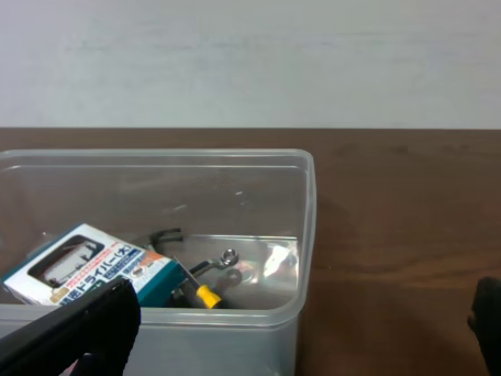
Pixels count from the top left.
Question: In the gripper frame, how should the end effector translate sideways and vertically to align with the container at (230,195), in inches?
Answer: left by 2.8; down by 3.7

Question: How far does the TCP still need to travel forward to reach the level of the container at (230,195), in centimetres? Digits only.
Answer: 24.7

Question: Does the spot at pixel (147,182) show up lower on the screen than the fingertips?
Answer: no

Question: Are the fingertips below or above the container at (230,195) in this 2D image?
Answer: below

